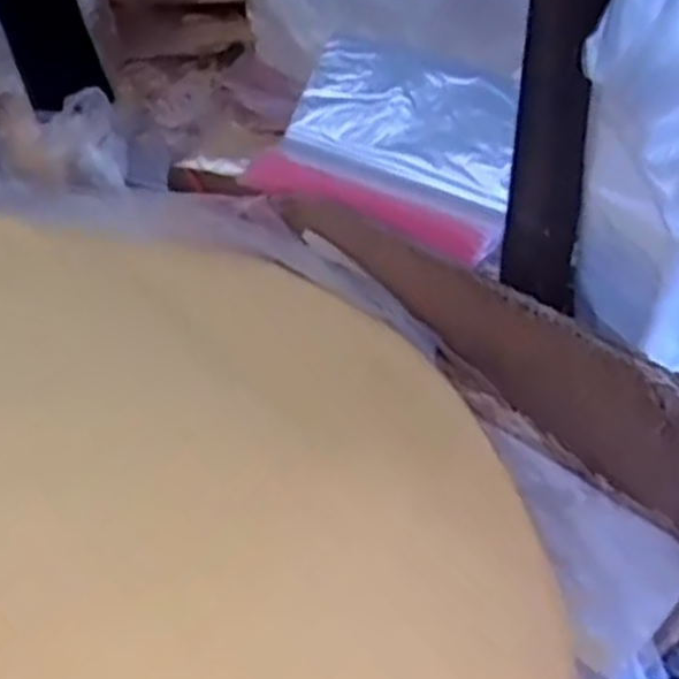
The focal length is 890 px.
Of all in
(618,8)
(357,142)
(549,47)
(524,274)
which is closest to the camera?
(618,8)

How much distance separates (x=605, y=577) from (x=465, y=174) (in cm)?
32.8

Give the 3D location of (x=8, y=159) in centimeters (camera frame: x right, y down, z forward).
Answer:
(-33.9, -18.4, 91.5)

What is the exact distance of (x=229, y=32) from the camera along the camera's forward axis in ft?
3.247

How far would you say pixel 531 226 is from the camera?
0.599 metres

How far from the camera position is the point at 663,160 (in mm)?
464

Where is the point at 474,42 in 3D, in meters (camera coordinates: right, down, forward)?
(0.110, -0.242, 0.742)

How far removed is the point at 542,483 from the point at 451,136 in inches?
11.57

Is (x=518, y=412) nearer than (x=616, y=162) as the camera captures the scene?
No

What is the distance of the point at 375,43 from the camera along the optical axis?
2.497 feet

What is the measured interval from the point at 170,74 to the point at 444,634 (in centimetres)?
67.4

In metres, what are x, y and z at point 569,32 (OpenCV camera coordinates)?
(0.126, -0.168, 0.501)

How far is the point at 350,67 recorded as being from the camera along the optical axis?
2.502 feet

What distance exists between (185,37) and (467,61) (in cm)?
40.5

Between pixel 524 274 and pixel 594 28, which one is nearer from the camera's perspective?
pixel 594 28

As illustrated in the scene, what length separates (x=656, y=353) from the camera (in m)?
0.538

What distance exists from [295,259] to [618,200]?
297 mm

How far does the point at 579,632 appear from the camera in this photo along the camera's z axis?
524 mm

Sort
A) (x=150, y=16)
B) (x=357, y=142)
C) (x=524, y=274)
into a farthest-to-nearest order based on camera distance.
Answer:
1. (x=150, y=16)
2. (x=357, y=142)
3. (x=524, y=274)

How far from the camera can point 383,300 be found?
70.0 centimetres

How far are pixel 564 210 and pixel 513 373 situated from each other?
0.132 m

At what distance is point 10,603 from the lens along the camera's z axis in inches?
23.17

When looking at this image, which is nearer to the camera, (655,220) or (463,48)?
(655,220)
